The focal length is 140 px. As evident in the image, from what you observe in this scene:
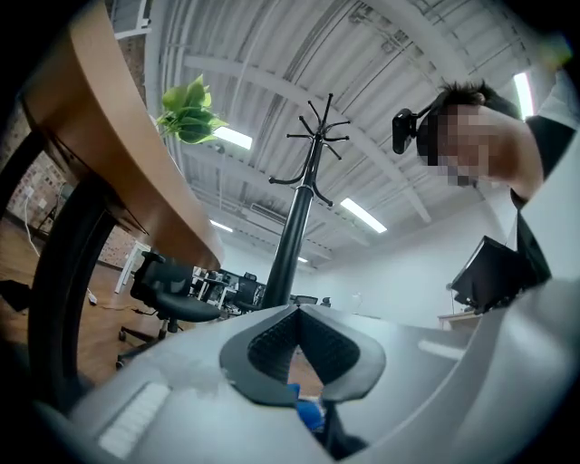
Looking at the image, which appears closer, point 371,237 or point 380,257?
point 380,257

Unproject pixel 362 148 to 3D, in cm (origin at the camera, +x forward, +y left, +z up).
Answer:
(163.1, -94.0, 127.2)

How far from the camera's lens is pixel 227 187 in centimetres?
323.1

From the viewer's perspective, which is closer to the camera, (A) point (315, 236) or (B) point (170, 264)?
(B) point (170, 264)

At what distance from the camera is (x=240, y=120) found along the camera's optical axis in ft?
5.86

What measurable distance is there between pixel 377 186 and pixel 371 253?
6.300ft

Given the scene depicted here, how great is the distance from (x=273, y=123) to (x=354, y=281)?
4137 mm

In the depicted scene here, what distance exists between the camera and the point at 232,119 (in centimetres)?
175.9

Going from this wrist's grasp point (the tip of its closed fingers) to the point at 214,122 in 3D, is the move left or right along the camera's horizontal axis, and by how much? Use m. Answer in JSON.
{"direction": "left", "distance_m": 0.205}

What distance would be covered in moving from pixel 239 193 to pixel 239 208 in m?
0.41

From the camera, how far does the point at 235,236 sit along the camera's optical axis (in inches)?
199.92

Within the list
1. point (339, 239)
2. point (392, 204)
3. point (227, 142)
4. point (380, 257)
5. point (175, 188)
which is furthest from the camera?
point (339, 239)

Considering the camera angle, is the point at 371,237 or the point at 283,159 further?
the point at 371,237

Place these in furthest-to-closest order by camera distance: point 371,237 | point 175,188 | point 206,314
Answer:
1. point 371,237
2. point 206,314
3. point 175,188

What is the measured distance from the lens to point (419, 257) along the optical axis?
2.31 metres

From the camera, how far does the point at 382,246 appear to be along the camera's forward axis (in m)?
3.27

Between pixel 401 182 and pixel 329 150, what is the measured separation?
1.33 m

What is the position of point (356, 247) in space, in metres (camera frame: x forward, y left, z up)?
(4.081, -1.872, -0.337)

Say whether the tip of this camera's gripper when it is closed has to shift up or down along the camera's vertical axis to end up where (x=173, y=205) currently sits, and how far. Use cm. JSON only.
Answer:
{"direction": "up", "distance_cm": 7.9}

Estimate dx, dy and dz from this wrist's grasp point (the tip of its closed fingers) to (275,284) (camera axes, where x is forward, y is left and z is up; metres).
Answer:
(0.130, 0.048, -0.033)

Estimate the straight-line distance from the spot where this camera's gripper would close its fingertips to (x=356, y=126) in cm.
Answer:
239.7

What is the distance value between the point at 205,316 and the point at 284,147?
2.55m

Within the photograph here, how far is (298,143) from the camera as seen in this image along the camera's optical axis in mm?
2030

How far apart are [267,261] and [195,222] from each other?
17.956 ft

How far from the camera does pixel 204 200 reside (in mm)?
3524

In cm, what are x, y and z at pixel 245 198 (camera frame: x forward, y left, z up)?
(354.0, 142.3, 105.3)

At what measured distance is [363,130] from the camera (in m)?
1.61
